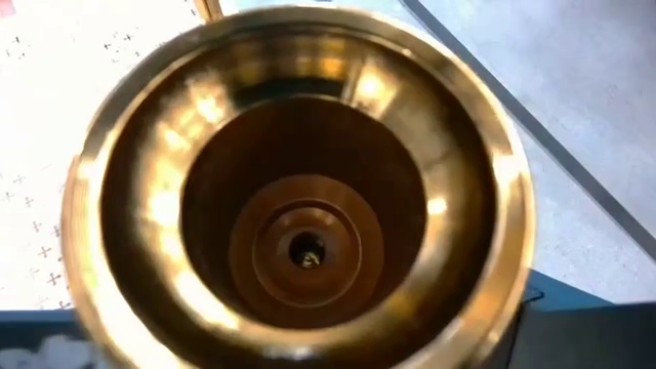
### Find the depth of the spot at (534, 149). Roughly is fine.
1.4 m

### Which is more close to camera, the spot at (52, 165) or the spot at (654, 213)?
the spot at (52, 165)

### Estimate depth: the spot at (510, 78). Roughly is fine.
1.5 m

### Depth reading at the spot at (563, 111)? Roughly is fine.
1.4 m

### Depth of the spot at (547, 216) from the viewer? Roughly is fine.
1.3 m

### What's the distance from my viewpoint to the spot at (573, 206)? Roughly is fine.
1.3 m

